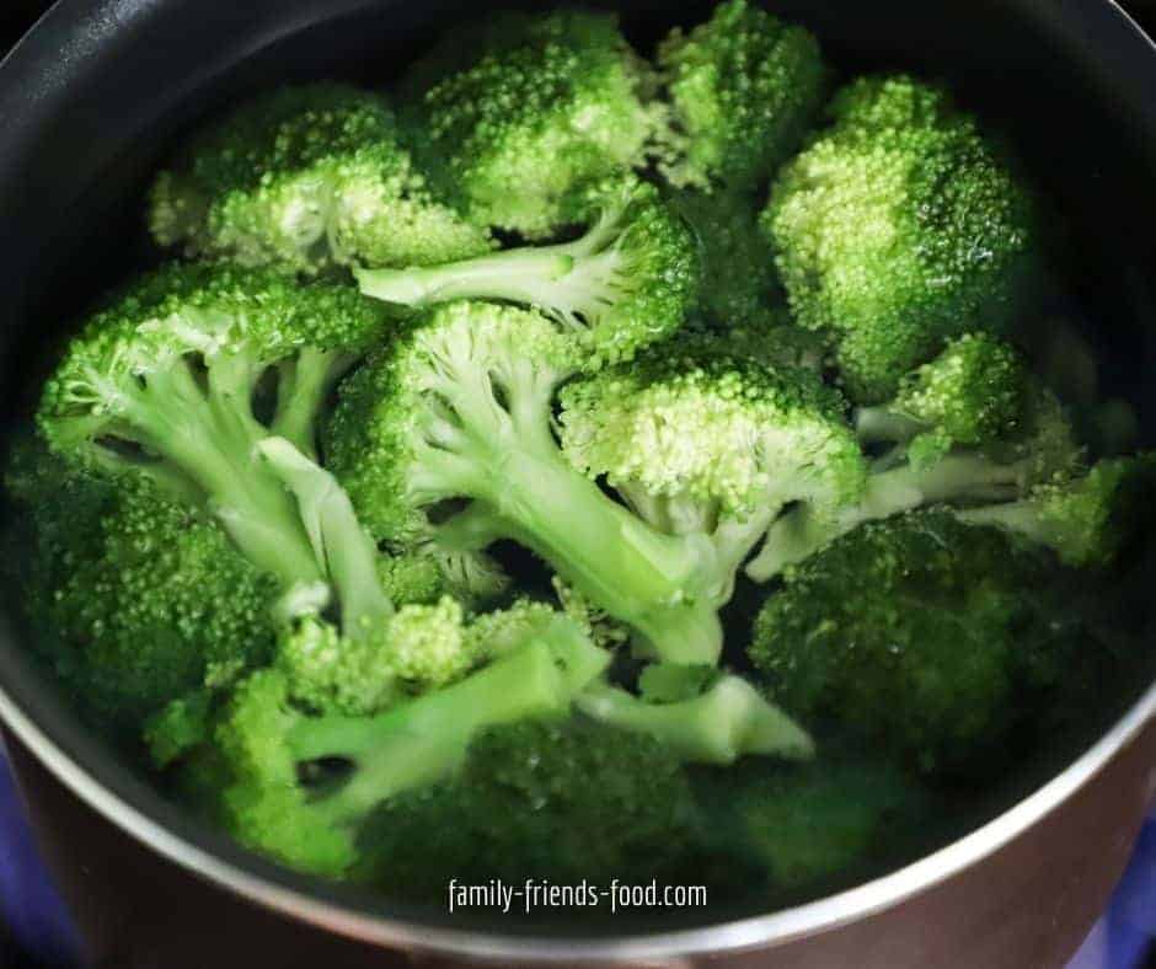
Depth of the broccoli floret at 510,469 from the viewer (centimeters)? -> 35.6 cm.
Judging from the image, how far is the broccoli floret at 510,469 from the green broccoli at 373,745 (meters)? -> 0.054 m.
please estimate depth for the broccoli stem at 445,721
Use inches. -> 13.0 in.
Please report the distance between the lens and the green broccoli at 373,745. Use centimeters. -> 33.1 cm.
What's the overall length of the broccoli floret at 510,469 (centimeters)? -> 7.3 cm.
